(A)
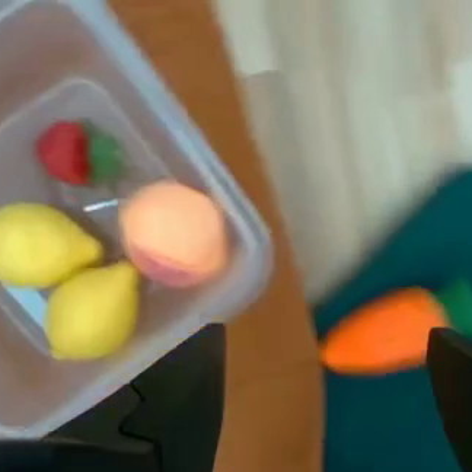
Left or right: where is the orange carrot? right
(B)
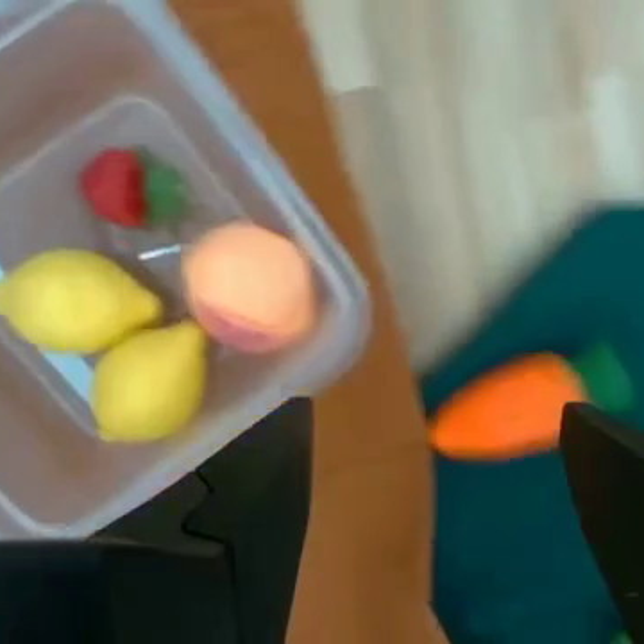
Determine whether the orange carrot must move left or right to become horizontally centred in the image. left
